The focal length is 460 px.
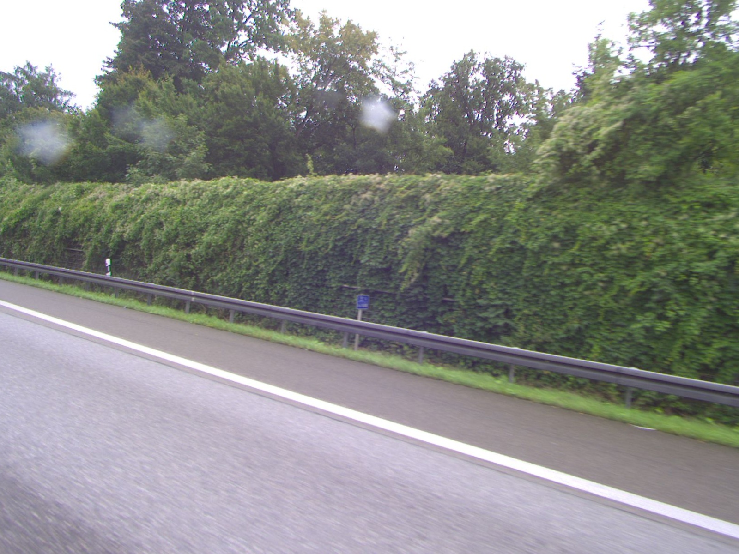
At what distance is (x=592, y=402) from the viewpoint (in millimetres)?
7944

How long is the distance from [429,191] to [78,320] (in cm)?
876

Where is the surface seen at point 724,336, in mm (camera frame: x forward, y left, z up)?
(8437, -6593, -1058)

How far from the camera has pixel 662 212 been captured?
9.06m

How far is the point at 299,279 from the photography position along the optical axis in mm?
13674

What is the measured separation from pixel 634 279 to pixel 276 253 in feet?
31.3

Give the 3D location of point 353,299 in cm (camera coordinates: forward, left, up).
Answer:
(1296, 47, -62)

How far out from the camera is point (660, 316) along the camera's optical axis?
895 centimetres

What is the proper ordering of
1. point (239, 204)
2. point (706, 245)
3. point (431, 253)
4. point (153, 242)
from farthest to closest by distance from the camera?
point (153, 242) > point (239, 204) > point (431, 253) > point (706, 245)

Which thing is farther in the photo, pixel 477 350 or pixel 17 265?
pixel 17 265

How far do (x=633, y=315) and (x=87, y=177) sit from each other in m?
24.1

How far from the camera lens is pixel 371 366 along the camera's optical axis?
9.23m

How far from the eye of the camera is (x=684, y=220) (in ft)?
29.1

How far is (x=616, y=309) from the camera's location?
30.4 ft

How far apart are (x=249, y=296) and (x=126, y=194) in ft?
26.3

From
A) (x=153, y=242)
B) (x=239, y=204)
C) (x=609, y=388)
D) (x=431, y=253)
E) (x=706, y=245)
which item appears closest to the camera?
(x=706, y=245)

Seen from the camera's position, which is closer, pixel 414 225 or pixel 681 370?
pixel 681 370

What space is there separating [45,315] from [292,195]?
696 cm

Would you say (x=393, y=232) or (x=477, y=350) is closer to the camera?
(x=477, y=350)

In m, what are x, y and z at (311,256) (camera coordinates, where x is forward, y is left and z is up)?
(13.45, 1.70, 0.58)

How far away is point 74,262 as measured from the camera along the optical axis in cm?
2127

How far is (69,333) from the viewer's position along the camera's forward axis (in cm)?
834

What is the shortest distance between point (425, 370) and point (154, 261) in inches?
512
